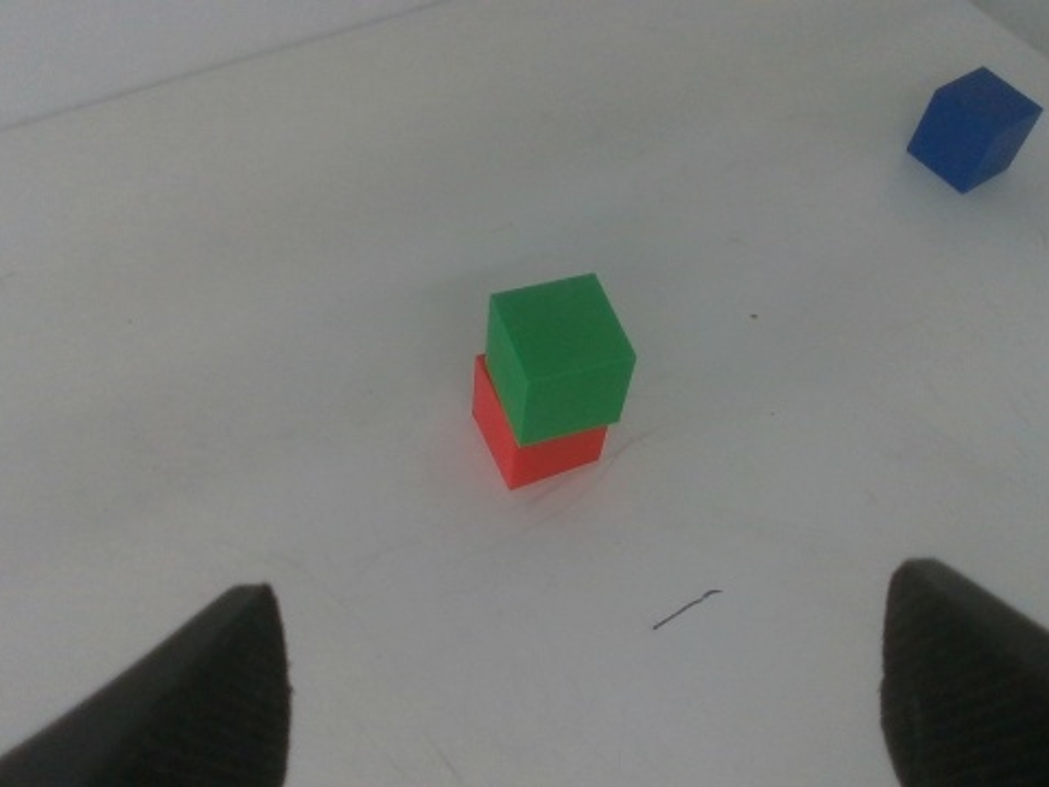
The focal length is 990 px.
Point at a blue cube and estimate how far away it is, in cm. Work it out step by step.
Pixel: (973, 125)
Opposite edges: (931, 100), (1013, 158)
Apparent size = sqrt((1013 - 931)^2 + (158 - 100)^2) = 100 px
True size ≈ 6.6 cm
Distance = focal length * true size / apparent size = 990 * 6.6 / 100 = 65.3 cm
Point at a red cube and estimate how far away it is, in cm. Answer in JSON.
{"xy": [549, 457], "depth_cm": 48.7}
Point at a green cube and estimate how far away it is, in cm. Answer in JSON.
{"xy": [562, 348], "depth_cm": 42.5}
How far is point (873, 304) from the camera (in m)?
0.601
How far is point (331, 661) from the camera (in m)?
0.437
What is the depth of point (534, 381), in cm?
41.5
